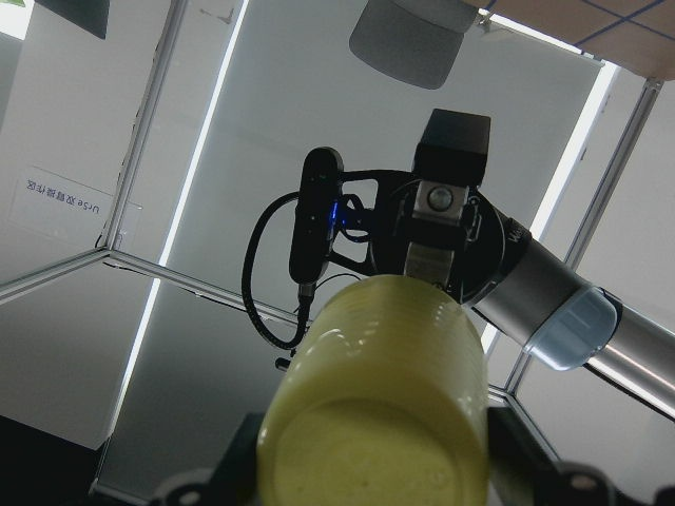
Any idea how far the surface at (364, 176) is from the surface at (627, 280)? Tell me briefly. Around 2.50 m, point to point.
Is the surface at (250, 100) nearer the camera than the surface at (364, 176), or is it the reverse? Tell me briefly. The surface at (364, 176) is closest.
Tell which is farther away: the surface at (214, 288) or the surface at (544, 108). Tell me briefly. Looks like the surface at (544, 108).
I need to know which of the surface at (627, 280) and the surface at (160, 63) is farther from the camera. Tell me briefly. The surface at (627, 280) is further.
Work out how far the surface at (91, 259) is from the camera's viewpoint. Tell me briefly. Around 1.18 m.
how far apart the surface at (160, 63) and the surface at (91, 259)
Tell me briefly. They're about 0.50 m apart.
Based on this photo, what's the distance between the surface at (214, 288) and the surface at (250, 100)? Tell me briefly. It's about 1.35 m.
